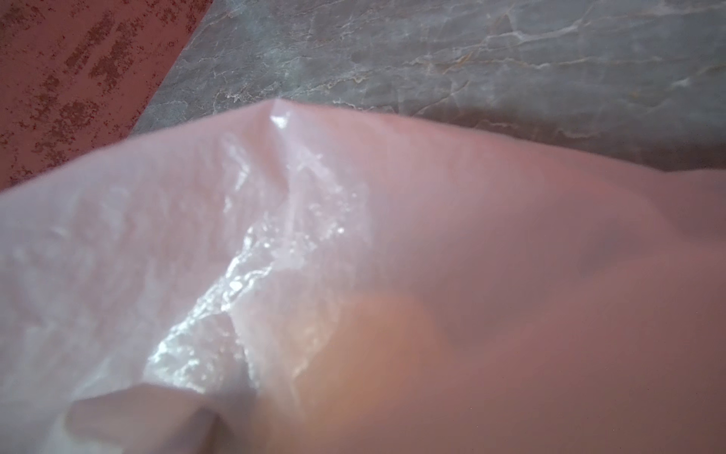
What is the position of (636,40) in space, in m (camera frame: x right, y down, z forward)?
(0.134, -0.081, 0.122)

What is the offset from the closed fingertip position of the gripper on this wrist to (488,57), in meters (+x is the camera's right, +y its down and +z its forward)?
(0.078, -0.140, 0.056)

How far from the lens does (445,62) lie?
6.31 inches

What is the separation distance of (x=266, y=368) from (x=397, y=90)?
0.526ft

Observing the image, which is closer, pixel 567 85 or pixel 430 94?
pixel 567 85

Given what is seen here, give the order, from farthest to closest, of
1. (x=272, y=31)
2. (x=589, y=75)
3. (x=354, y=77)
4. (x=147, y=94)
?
(x=147, y=94)
(x=272, y=31)
(x=354, y=77)
(x=589, y=75)

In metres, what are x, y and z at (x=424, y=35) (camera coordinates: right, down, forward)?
(0.045, -0.119, 0.175)

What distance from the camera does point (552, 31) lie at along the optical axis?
14.0cm

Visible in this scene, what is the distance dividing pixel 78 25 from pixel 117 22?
3.9 cm

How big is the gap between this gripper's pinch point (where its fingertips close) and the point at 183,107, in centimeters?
30.3

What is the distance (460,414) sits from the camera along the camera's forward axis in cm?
8.7

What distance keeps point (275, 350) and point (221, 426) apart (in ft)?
0.138

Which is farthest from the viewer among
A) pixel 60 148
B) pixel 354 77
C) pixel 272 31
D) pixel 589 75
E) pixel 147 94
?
pixel 147 94

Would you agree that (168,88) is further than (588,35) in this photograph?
Yes

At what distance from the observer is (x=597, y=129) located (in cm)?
11.6

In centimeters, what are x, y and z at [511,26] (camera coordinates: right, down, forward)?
(9.1, -10.8, 15.1)

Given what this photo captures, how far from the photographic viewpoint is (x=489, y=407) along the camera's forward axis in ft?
0.219

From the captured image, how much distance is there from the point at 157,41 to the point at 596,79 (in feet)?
1.573

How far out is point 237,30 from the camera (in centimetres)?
28.3

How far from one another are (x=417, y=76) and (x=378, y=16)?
7.5cm

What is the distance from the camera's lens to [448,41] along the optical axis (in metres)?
0.165

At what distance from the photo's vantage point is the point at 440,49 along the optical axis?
0.166 meters

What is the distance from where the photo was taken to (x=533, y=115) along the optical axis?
129mm

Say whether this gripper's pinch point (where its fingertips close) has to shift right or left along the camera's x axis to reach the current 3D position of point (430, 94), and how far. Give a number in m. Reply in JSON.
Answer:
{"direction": "right", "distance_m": 0.046}

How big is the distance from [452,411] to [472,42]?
0.598ft

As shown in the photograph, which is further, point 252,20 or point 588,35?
point 252,20
